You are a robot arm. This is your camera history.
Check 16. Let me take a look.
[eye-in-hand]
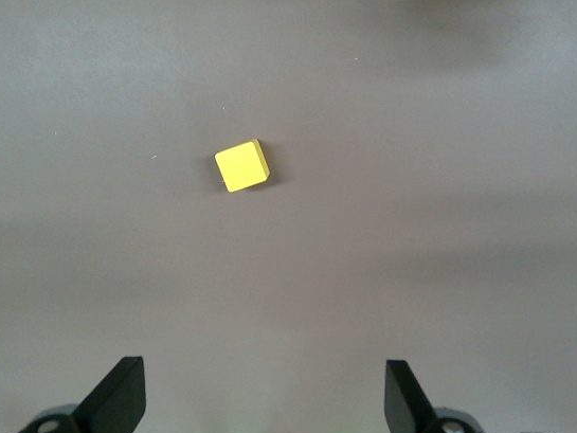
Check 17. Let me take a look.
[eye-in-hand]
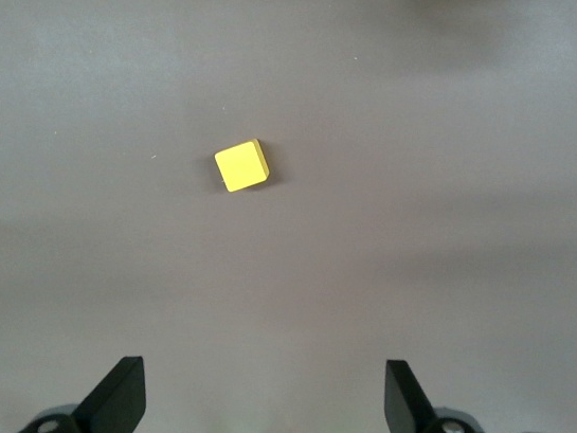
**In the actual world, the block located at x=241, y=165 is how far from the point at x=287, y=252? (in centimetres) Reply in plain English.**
It comes to 14.4 cm.

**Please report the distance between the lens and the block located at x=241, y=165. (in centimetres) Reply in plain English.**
49.1 cm or so.

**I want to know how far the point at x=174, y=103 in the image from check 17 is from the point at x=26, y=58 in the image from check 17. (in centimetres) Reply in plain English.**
They're about 19.0 cm apart.

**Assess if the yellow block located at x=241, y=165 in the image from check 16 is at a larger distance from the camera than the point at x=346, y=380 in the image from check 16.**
no

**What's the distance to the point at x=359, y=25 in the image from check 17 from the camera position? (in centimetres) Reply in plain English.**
48.8 cm, roughly.

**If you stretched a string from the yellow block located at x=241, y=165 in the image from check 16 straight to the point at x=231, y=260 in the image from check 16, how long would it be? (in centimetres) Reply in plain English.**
Approximately 14.9 cm.

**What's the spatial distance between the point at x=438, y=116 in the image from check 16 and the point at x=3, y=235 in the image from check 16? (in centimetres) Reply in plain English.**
My estimate is 61.3 cm.

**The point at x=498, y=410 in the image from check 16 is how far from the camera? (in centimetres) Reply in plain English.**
Depth: 61.8 cm.

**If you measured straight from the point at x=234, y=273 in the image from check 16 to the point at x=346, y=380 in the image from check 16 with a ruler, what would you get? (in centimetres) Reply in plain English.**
Roughly 23.8 cm in a straight line.

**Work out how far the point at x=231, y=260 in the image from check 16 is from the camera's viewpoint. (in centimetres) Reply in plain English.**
57.3 cm, roughly.

